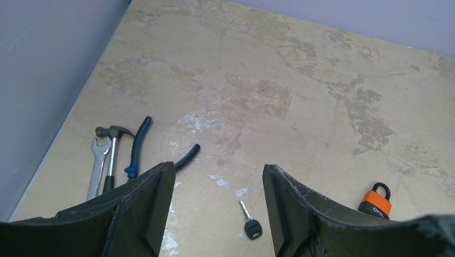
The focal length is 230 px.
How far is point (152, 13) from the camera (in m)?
0.53
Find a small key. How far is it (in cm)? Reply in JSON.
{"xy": [253, 228], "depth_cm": 36.8}
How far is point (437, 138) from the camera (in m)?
0.49
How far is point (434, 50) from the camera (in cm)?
59.7
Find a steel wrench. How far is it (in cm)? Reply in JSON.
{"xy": [100, 150], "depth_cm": 38.4}
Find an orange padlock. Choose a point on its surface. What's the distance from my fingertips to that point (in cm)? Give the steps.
Where the fingertips would meet: pixel (219, 167), depth ~ 14.8 cm
Orange padlock: pixel (375, 206), depth ~ 39.0 cm
Forward = object depth - fingertip depth = 39.0 - 14.8 = 24.2 cm
Right of the fingertips ~ 25.3 cm
Down from the fingertips ~ 10.7 cm
Straight-line distance = sqrt(forward**2 + right**2 + down**2) = sqrt(24.2**2 + 25.3**2 + 10.7**2) = 36.6 cm
